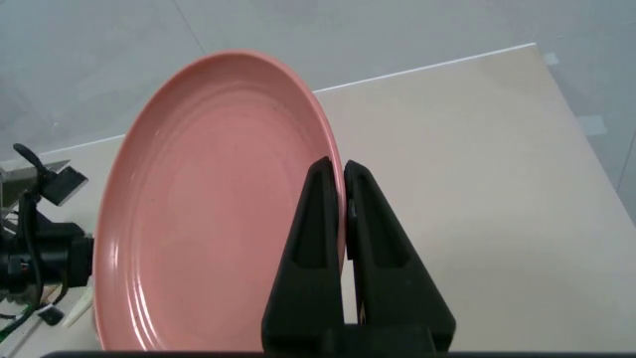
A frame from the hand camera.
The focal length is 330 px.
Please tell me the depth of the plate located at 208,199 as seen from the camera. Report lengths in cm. Looks like 16.3 cm.
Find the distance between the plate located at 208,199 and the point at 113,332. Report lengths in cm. 8.1 cm
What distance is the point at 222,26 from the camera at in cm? 66.1 cm from the camera.
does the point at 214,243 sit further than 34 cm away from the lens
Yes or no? no
